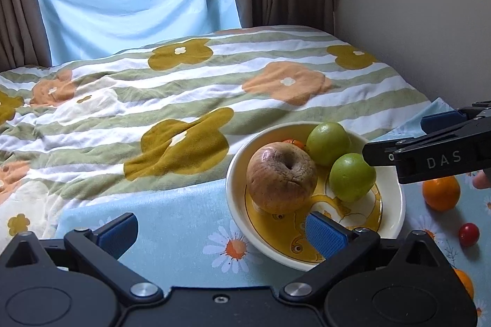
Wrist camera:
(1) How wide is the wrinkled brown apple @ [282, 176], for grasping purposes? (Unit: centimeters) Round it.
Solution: 7
